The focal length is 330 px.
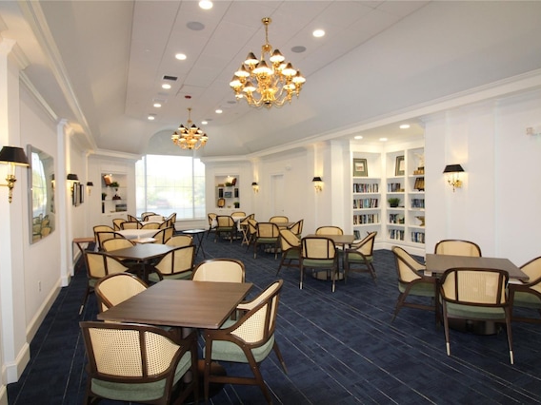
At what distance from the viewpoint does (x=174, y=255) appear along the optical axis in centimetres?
461

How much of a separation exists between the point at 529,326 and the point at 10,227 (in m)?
5.65

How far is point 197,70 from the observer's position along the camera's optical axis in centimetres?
645

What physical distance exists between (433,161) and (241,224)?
6566 mm

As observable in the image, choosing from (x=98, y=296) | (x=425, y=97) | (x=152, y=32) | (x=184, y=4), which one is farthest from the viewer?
(x=425, y=97)

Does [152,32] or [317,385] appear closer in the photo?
[317,385]

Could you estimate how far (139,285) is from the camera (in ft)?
10.3

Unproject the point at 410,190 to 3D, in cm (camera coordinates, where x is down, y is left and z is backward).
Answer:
(-31, -363, -848)

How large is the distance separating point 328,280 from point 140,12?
5.09m

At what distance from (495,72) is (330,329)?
13.9 ft

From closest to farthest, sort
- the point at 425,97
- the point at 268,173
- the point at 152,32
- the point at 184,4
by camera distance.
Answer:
the point at 184,4 → the point at 152,32 → the point at 425,97 → the point at 268,173

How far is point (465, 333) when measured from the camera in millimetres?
3768

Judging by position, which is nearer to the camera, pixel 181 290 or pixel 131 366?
pixel 131 366

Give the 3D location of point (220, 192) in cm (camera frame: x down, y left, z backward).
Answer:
(-44, 221, -1467)

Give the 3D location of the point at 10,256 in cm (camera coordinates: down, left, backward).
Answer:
(48, 230, -297)

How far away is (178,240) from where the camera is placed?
5724 millimetres

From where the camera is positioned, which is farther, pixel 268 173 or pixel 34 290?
pixel 268 173

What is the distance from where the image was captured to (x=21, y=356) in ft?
10.3

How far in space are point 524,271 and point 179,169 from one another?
13289 millimetres

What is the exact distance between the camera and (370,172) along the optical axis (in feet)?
30.9

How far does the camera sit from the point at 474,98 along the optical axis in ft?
16.8

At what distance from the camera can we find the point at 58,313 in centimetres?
471

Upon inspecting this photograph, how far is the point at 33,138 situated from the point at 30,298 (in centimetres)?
207
